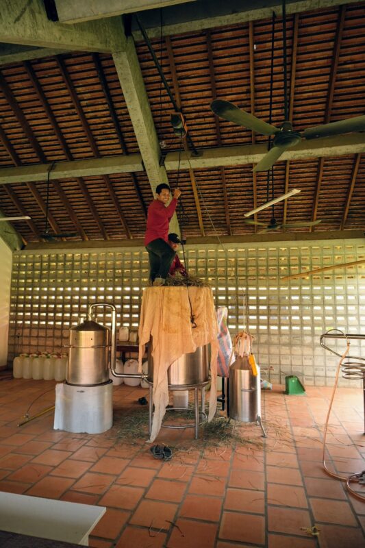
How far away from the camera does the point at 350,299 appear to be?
25.3 feet

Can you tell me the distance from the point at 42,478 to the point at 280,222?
7.10 m

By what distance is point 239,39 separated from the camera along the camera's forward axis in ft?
17.5

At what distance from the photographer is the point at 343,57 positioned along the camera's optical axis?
532 cm

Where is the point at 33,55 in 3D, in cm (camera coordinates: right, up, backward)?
(-235, 345, -530)

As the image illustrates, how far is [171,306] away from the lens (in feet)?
13.5

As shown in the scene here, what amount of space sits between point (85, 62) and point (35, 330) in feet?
21.6

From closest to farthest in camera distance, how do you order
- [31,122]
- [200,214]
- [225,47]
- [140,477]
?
[140,477], [225,47], [31,122], [200,214]

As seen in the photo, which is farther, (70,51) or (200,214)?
(200,214)

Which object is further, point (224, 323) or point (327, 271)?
point (327, 271)

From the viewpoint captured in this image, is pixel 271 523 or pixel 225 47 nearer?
pixel 271 523

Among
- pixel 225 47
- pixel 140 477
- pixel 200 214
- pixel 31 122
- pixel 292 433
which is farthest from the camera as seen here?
pixel 200 214

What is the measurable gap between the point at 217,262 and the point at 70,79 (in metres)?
5.00

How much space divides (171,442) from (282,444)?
1.39m

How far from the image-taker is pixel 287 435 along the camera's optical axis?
4527 mm

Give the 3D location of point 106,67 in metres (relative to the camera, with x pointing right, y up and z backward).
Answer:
(-1.32, 3.59, -5.83)

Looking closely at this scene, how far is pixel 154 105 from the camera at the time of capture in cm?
629

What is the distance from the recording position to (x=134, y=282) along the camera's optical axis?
348 inches

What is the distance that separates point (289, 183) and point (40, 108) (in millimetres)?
5352

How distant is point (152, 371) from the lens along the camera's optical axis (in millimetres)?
4336

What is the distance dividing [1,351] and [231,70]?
8578 millimetres

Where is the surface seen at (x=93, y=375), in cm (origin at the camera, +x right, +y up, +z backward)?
(-124, -141, -466)

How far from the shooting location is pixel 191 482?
325 centimetres
